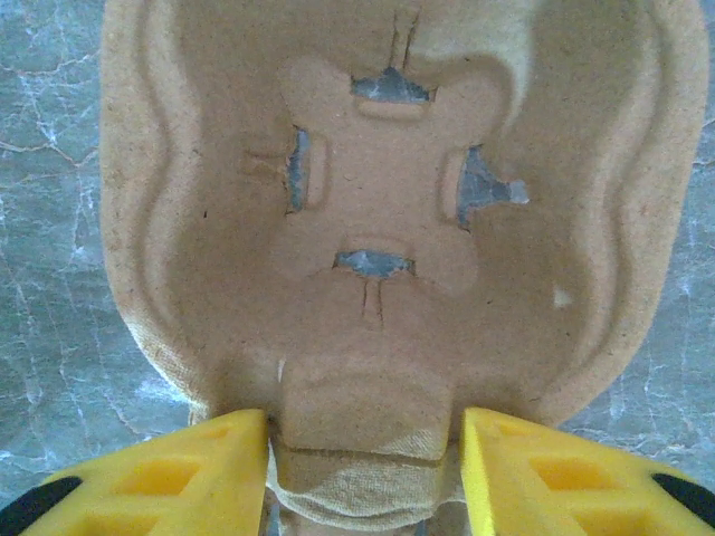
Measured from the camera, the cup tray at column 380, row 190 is five inches away.
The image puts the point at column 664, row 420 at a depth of five inches.
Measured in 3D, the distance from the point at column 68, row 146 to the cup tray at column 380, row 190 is three inches.
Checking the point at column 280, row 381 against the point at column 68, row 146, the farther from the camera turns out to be the point at column 68, row 146.
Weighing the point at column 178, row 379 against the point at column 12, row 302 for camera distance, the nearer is the point at column 178, row 379.
